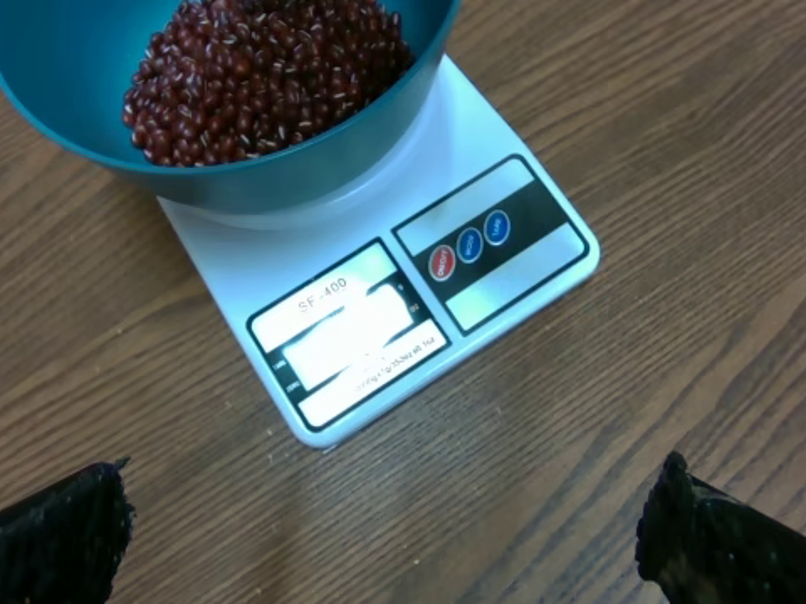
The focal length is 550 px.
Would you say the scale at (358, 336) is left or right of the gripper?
left
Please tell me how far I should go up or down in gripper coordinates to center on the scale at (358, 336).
down: 1.6 inches
